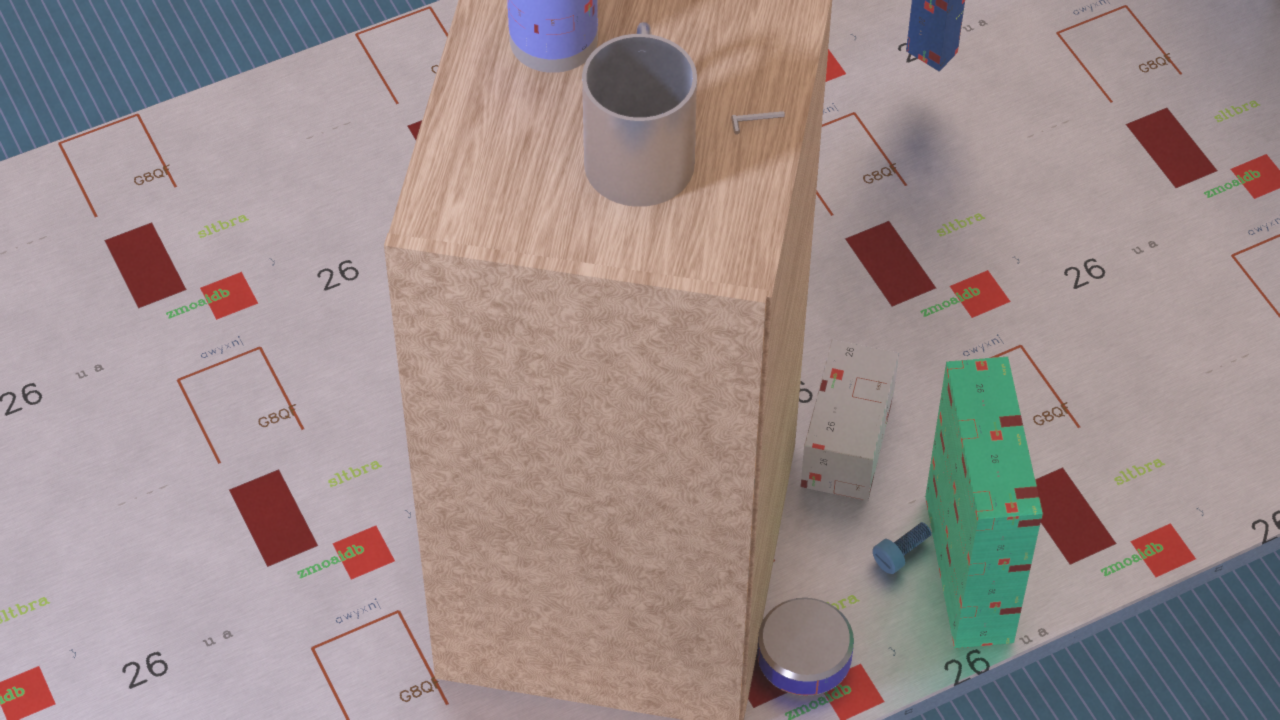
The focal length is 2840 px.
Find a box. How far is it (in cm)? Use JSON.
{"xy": [849, 420], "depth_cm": 260.6}
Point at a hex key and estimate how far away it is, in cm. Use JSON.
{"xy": [753, 117], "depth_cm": 207.8}
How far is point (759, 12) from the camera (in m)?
2.14
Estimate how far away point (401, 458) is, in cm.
266.6
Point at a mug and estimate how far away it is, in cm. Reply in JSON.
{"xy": [644, 144], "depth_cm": 197.8}
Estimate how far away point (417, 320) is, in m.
2.08
